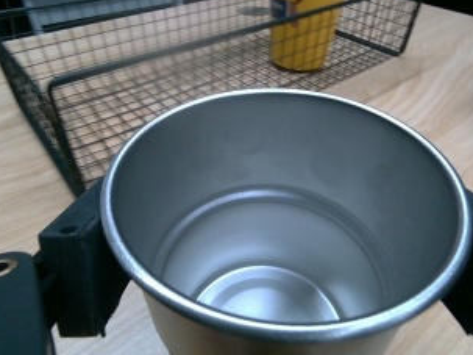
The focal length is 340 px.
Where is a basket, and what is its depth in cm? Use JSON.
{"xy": [135, 43], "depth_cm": 40.0}
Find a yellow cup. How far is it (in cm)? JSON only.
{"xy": [300, 39], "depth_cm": 32.1}
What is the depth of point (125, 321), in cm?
15.7
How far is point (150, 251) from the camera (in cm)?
8.7
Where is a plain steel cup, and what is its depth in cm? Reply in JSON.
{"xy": [286, 219], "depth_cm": 11.8}
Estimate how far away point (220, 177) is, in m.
0.106
